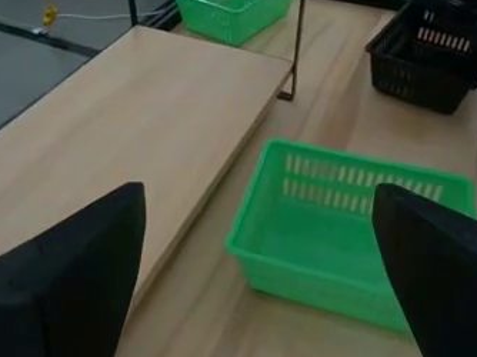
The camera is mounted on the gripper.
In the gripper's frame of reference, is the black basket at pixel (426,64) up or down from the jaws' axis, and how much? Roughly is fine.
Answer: The up/down move of the end effector in its own frame that lines it up with the black basket at pixel (426,64) is 0.05 meters down.
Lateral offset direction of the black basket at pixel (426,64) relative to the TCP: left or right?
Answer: Should be right.
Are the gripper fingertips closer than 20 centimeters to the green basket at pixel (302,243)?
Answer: no
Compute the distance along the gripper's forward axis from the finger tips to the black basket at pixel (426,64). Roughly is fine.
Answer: It's 0.38 meters.
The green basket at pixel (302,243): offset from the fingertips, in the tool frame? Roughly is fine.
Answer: It's 0.05 meters right, 0.15 meters down and 0.21 meters forward.
